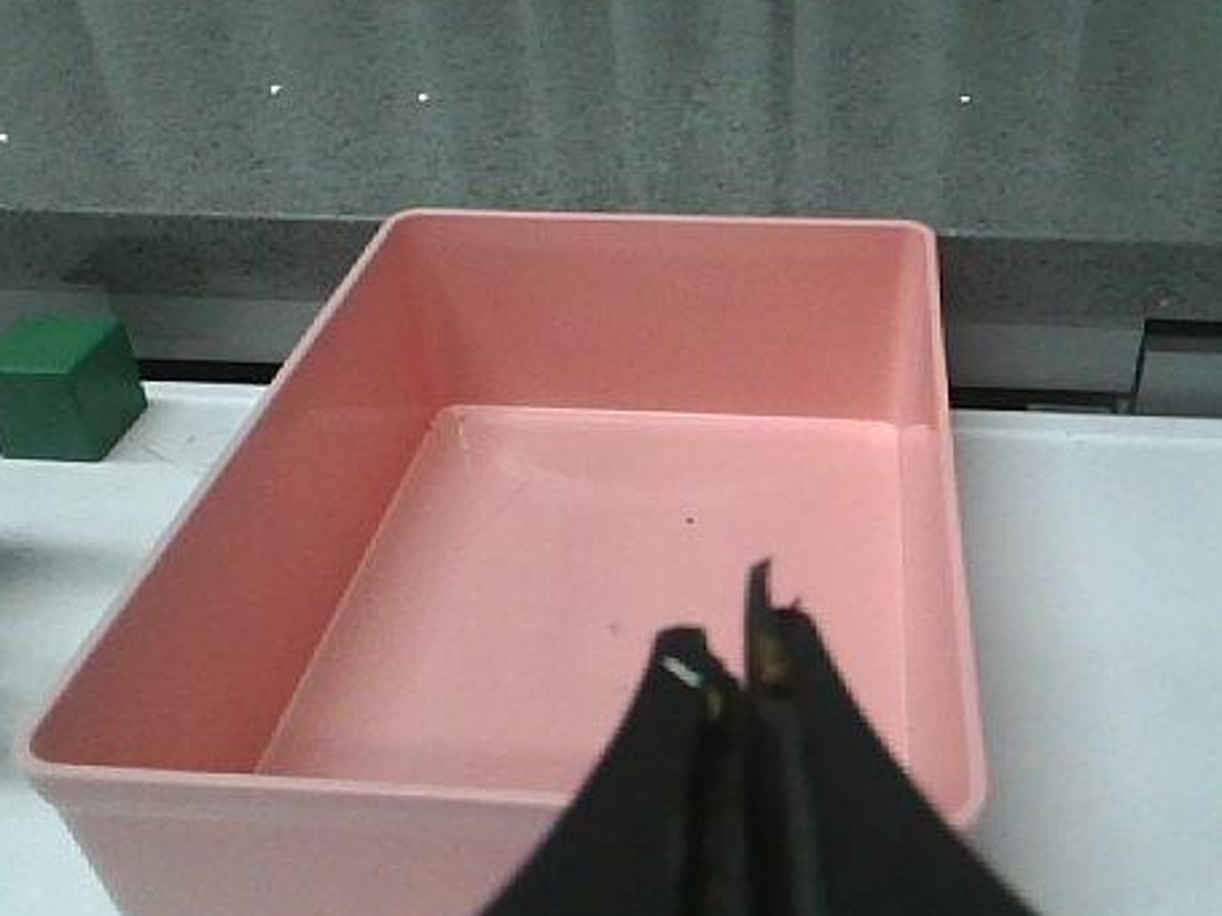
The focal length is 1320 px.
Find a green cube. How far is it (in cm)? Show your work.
Pixel: (57, 385)
Endpoints: (35, 314), (79, 461)
Span in pixels = √((79 − 35)² + (461 − 314)²) = 153 px
True span ≈ 7.2 cm
Distance from the camera = focal length × true span / span in pixels = 1320 × 7.2 / 153 = 62.1 cm
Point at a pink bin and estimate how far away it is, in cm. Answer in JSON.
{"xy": [522, 458], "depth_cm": 59.3}
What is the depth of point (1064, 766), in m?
0.445
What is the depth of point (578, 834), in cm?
8.1
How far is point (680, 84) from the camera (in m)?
0.749
